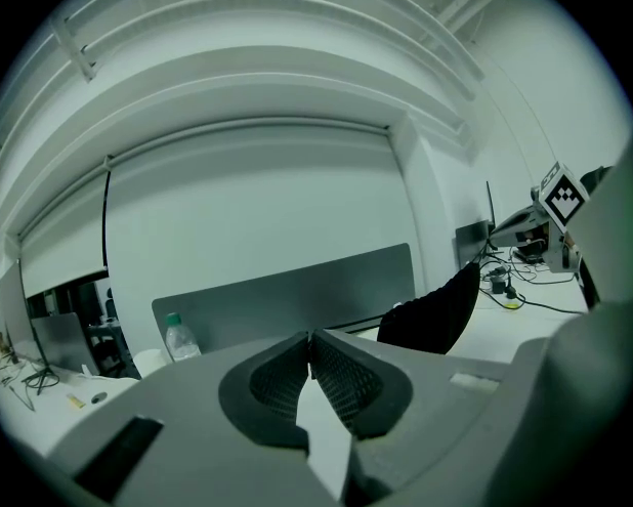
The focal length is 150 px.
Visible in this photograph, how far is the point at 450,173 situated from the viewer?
0.818 meters

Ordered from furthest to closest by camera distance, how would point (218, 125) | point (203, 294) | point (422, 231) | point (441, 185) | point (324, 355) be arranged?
point (422, 231) → point (441, 185) → point (218, 125) → point (203, 294) → point (324, 355)

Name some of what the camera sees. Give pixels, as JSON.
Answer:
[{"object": "bag", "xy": [435, 310]}]

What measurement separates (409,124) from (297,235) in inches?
39.50

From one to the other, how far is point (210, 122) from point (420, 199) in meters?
1.256

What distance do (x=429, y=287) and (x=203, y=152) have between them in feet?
4.910

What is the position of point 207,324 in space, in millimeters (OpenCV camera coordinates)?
(-265, 174, 312)

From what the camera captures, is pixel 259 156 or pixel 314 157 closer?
pixel 259 156

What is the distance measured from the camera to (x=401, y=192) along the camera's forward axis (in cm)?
87.9

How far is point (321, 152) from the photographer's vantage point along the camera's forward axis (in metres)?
0.727

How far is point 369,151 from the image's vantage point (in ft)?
2.712

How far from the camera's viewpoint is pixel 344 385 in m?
0.070

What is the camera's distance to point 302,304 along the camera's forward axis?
389mm

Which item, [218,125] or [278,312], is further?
[218,125]

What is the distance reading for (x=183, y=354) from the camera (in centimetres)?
23.2

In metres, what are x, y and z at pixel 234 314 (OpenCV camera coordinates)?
(-0.199, 0.150, 0.335)

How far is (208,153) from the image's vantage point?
0.560 meters

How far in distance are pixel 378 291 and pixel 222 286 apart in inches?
17.31
